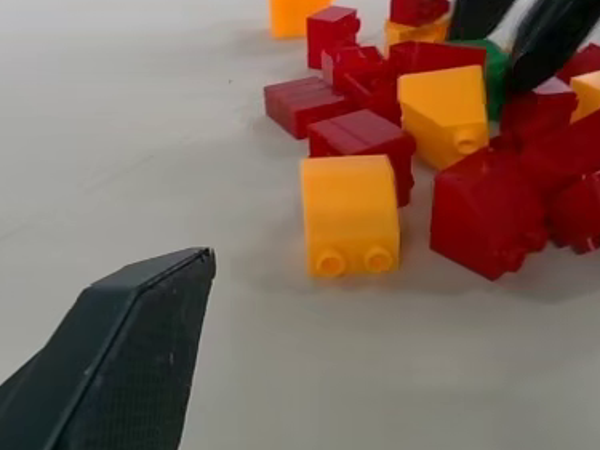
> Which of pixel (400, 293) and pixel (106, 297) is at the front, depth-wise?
Pixel (106, 297)
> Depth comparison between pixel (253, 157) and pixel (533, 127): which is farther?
Pixel (253, 157)
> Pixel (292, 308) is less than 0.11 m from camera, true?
No
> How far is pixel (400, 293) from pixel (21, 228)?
0.160 m
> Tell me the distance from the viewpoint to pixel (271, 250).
0.246 m
